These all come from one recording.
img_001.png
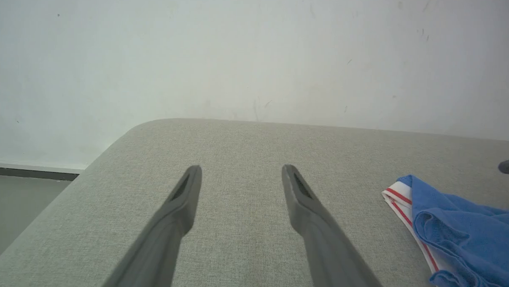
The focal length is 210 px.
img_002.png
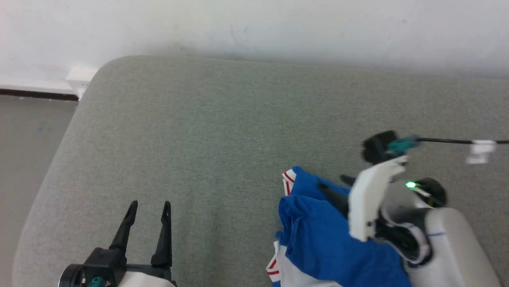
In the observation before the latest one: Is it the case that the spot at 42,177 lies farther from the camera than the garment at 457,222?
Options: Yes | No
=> Yes
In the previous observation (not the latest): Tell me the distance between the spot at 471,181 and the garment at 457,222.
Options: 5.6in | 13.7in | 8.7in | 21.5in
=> 5.6in
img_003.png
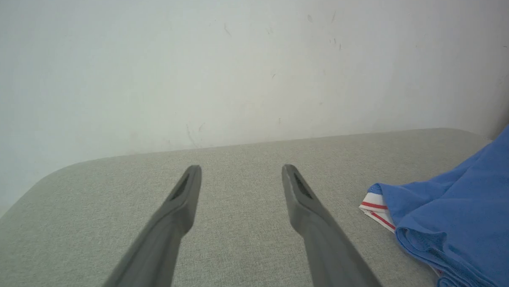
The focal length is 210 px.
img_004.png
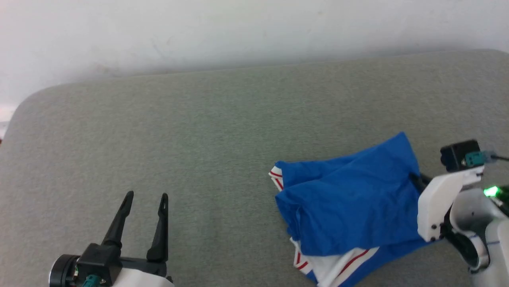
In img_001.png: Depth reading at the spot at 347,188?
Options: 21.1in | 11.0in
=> 11.0in
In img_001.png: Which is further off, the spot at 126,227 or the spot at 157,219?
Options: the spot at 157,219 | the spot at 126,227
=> the spot at 126,227
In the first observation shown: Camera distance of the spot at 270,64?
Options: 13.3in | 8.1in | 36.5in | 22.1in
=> 22.1in
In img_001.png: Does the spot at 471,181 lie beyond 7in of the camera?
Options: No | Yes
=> Yes
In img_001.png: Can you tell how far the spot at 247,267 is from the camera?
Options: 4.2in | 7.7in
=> 7.7in
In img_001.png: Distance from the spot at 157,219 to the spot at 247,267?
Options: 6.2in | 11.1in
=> 6.2in
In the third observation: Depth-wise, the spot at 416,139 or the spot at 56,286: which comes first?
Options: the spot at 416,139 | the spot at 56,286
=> the spot at 56,286
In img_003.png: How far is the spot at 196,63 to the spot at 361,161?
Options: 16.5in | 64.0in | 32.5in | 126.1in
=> 16.5in
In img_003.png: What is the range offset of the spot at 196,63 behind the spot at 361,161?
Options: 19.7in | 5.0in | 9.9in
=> 5.0in
